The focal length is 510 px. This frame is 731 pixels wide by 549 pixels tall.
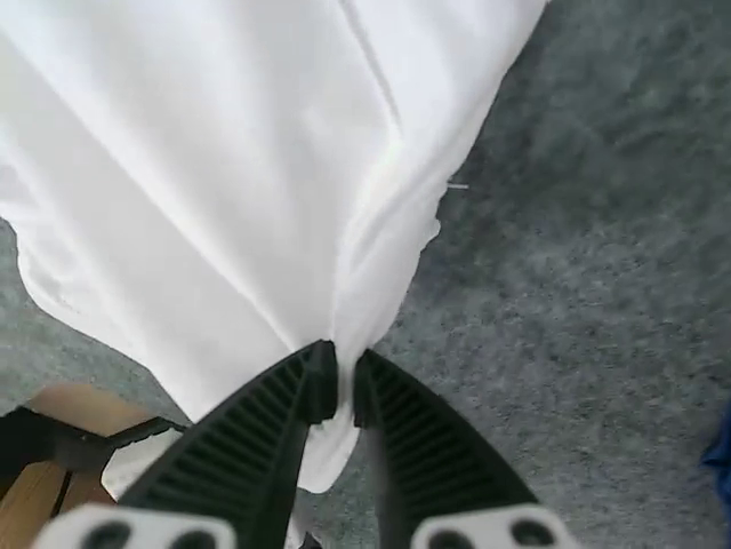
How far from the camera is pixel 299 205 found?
0.475 feet

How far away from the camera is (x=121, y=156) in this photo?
148mm

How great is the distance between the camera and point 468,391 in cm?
20.0

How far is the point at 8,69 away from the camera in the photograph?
137mm

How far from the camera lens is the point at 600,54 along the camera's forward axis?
121mm

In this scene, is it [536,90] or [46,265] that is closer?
[536,90]

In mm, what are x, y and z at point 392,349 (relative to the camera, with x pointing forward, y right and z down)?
(192, 6, 28)

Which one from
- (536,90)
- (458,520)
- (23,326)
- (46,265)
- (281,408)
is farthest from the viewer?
(23,326)

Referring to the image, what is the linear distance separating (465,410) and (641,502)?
9.8 centimetres

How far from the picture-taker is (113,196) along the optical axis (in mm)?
156

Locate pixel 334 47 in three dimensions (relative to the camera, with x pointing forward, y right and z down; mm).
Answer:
(121, -10, -53)

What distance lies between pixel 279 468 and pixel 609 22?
118mm

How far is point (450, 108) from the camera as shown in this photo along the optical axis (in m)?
0.120

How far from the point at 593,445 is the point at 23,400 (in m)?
0.254

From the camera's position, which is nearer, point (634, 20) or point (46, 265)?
point (634, 20)

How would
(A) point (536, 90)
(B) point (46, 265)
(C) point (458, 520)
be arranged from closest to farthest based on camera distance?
(C) point (458, 520), (A) point (536, 90), (B) point (46, 265)

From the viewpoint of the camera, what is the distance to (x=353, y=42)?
0.391ft

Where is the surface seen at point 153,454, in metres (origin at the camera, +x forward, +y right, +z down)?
(0.243, -0.105, 0.084)

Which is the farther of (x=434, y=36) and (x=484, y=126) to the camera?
(x=484, y=126)

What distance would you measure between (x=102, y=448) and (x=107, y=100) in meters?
0.207

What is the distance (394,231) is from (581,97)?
57 millimetres

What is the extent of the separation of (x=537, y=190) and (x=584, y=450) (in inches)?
4.91

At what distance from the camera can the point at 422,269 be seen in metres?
0.168
